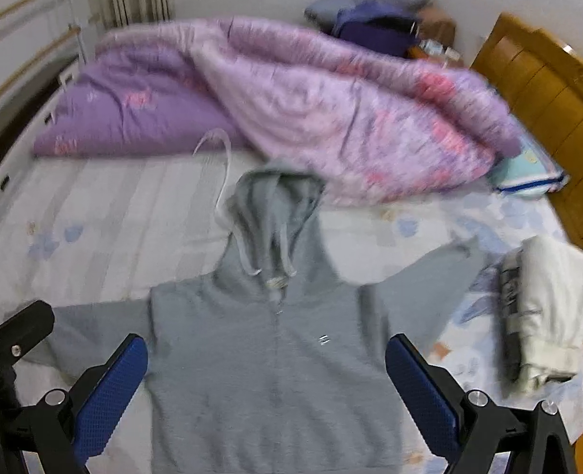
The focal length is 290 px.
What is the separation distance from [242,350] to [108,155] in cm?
72.2

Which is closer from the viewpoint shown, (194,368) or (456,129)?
(194,368)

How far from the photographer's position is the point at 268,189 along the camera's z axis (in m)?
0.667

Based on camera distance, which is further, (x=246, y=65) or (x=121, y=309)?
(x=246, y=65)

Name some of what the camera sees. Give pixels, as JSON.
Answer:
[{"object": "folded white garment", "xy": [552, 306]}]

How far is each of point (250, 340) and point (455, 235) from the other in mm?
547

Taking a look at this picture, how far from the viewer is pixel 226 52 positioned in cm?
94.7

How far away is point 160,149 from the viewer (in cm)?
77.0

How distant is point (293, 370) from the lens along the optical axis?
465 millimetres

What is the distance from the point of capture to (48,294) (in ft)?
1.633

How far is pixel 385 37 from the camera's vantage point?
150.5 centimetres

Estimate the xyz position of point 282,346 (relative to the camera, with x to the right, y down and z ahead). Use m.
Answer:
(-0.014, 0.192, 0.493)

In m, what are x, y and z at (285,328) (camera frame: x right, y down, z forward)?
(-0.009, 0.165, 0.515)

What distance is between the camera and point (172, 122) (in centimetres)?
75.7

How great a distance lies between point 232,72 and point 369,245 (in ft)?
2.008

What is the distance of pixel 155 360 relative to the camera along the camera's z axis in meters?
0.468

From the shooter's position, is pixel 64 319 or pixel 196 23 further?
pixel 196 23

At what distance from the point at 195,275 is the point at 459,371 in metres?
0.584
